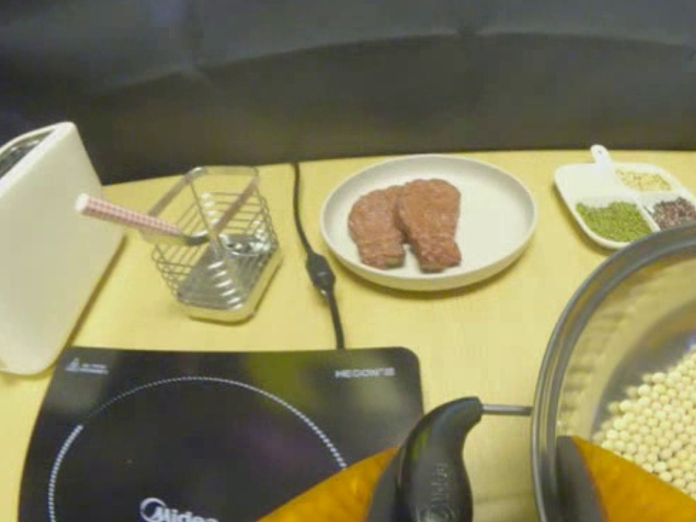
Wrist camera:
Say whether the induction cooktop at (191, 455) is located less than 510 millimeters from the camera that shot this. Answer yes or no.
yes
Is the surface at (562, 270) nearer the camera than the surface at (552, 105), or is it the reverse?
the surface at (562, 270)
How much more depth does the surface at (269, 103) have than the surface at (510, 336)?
211 millimeters
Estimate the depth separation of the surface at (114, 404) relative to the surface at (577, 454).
182 millimeters
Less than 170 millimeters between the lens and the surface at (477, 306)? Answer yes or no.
no
